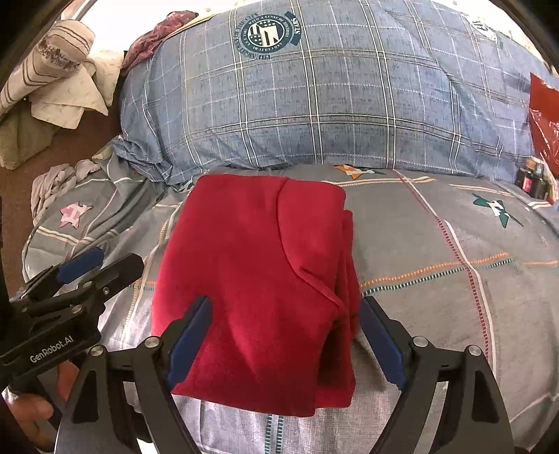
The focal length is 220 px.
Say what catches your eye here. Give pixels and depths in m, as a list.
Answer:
- big blue plaid pillow (314, 104): 0.370 m
- folded red fleece garment (258, 279): 0.139 m
- grey patterned bedsheet (454, 279): 0.194 m

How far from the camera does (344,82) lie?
33.5cm

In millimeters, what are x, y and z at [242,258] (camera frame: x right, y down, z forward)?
(-28, 15, 151)

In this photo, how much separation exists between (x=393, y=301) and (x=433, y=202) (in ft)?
0.678

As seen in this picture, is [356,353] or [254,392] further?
[356,353]

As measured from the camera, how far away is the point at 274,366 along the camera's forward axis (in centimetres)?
10.7

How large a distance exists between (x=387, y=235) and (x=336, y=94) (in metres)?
0.294

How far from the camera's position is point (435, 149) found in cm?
33.1

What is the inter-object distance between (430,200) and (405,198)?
0.049 meters

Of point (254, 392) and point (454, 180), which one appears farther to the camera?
point (454, 180)

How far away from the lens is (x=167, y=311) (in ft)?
0.431

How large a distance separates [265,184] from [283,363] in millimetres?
149

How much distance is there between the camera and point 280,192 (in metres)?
0.187

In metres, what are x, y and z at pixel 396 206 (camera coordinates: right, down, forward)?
(0.179, -0.049, 0.302)

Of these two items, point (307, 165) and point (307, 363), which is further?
point (307, 165)

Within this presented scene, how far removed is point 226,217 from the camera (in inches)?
6.92

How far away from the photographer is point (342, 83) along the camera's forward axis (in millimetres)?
337

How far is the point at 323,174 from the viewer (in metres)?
0.400
